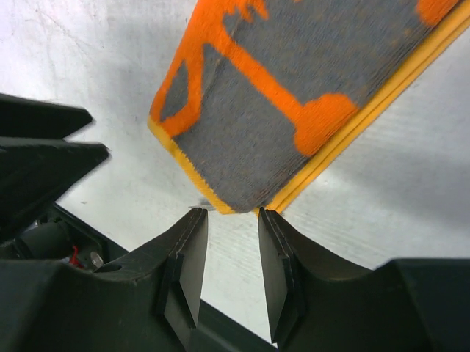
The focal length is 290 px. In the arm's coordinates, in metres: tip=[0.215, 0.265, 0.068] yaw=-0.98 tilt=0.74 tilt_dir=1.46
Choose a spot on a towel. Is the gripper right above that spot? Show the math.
Towel: pixel (273, 84)
Going straight down, the gripper lands at: (275, 176)
Offset right in the picture ~ -0.008 m
Offset up in the picture ~ 0.057 m
Picture right, in the arm's axes = (cos(yaw), sin(yaw)) = (cos(-0.98), sin(-0.98)) = (0.557, -0.830)
Picture up, in the arm's axes = (-sin(yaw), cos(yaw)) = (0.830, 0.557)
Move = offset right * picture right + offset up * picture up = -0.008 * (0.557, -0.830) + 0.057 * (0.830, 0.557) = (0.043, 0.038) m
Target = tip + move = (0.215, 0.265) + (0.043, 0.038) = (0.258, 0.303) m
Length of the move = sqrt(0.043**2 + 0.038**2) = 0.057 m
Lined up (within 0.02 m)? 0.057 >= 0.02, so no
